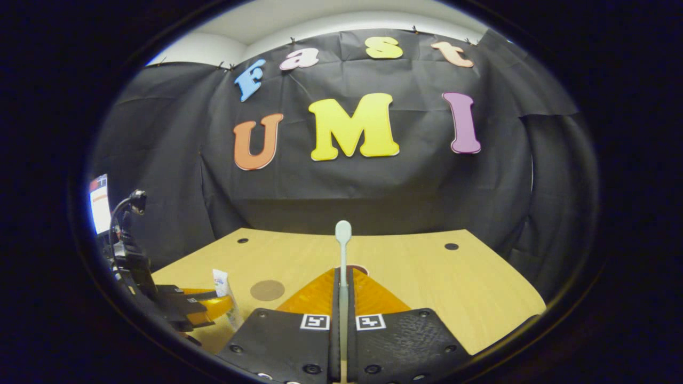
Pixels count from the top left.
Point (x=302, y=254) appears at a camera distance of 57 cm.
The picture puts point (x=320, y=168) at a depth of 69 cm.
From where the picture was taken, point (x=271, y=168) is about 74 cm away.
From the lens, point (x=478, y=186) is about 58 cm away.
